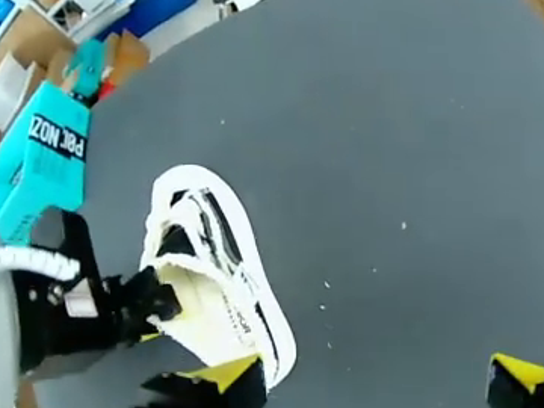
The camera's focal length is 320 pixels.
Find the real distance, not the image one, between the spot at (x=327, y=367) and the spot at (x=278, y=197).

18.8 centimeters

Find the real distance, not the image one, between the spot at (x=163, y=92) and the spot at (x=432, y=383).

55.1 centimeters

Find the real distance, not the image one, between the spot at (x=160, y=126) and the spot at (x=346, y=18).

31.4 centimeters

Quick one: depth of the spot at (x=402, y=296)?

27.4 centimeters

At what distance from the camera does the spot at (x=327, y=367) appear?

28.4 centimeters

what is distance of the spot at (x=160, y=126) to the camera

46.6 centimeters

Camera-to-spot at (x=432, y=383) range?

23.9 centimeters

Which is nearer to the camera, would you say: the spot at (x=163, y=92) or the spot at (x=278, y=197)?

the spot at (x=278, y=197)

